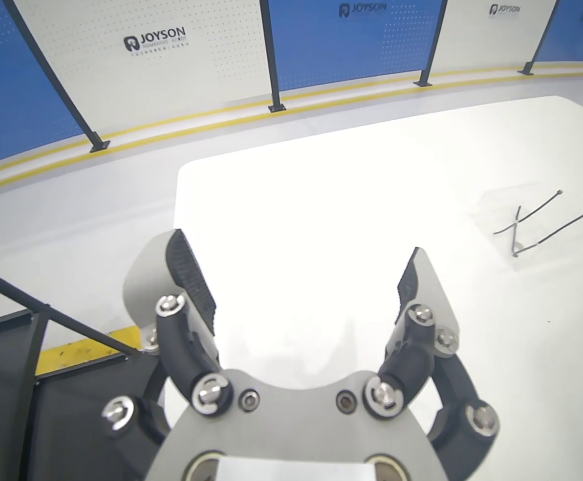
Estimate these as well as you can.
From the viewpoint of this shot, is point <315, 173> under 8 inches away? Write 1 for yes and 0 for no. 0
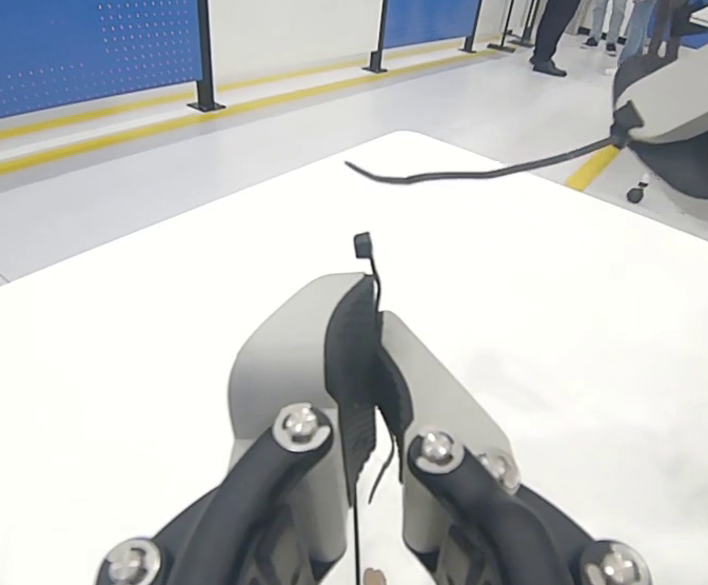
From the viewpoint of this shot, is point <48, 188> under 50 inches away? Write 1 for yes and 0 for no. 0
